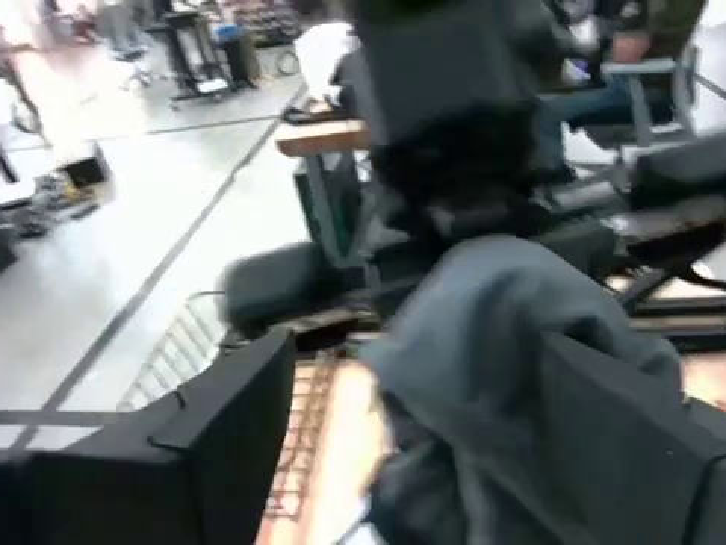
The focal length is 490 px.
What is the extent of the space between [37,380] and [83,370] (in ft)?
0.70

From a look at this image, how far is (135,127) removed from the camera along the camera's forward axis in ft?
17.00

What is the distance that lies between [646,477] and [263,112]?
5.15m

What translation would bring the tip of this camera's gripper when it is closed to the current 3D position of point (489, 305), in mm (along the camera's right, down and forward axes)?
(17, -12, 7)

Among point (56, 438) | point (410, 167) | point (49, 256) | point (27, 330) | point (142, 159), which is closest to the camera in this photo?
point (410, 167)

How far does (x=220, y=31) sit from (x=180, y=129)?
1092 mm

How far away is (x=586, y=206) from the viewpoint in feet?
0.58

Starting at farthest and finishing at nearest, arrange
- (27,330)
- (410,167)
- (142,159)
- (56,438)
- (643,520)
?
(142,159)
(27,330)
(56,438)
(410,167)
(643,520)

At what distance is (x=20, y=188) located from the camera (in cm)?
381.4

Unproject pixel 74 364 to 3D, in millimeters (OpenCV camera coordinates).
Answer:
(-1339, 426, 2287)

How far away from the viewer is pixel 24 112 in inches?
170.97

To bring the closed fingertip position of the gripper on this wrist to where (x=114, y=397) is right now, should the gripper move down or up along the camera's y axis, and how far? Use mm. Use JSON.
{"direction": "down", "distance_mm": 502}

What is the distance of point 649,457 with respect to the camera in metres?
0.07

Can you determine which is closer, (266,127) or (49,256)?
(49,256)

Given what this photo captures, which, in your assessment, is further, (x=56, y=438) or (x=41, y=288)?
(x=41, y=288)

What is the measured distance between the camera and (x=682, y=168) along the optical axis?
0.16m

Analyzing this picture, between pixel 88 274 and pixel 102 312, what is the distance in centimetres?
51.6

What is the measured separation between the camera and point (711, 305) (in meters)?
0.66

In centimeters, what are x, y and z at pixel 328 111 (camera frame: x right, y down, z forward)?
(-12.4, -59.5, 181.5)

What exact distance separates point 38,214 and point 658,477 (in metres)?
4.41

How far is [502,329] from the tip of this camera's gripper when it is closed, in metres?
0.02

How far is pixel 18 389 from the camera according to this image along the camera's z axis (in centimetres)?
219.5

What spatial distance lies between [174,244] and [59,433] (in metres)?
1.45

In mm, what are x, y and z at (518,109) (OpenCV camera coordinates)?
(43, -46, 136)

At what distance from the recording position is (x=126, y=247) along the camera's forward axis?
3.19 meters

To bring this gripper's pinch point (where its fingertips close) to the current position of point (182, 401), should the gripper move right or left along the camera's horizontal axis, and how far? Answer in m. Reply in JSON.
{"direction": "left", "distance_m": 0.039}
